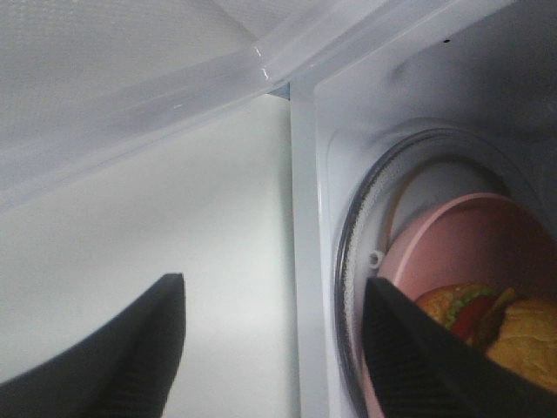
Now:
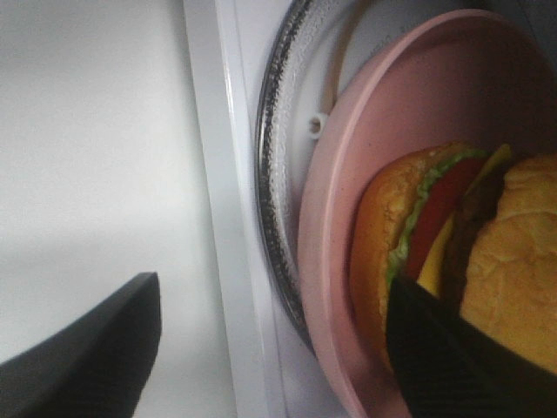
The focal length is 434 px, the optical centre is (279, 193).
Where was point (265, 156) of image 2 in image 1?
[342, 277]
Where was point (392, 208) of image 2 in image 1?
hidden
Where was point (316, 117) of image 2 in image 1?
[374, 253]
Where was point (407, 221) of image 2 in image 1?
hidden
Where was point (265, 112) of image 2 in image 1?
[344, 248]
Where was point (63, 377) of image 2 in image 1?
on the gripper
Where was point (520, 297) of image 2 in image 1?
hidden
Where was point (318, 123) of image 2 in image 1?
[376, 257]
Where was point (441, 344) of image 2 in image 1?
on the gripper
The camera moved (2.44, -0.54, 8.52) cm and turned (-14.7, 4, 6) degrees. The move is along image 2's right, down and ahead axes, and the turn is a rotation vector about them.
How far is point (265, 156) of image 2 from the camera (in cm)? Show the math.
In image 1: (342, 277)
Lens distortion: small
Corrected for the turn = (342, 277) rotated by (14.7, -4, -6) degrees = (313, 159)
Shift in x = 313 - 265 = 48 px
Pixels from centre = 313 - 279 = 34 px
Depth = (focal length * move right - pixels from centre * move ahead) / shift = (434 * 2.44 - 34 * 8.52) / 48 = (1058.96 - 289.68) / 48 = 769.28 / 48 = 16.0 cm
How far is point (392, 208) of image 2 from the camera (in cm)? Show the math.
In image 1: hidden, so can't triangulate
Depth by eye: about 16.3 cm
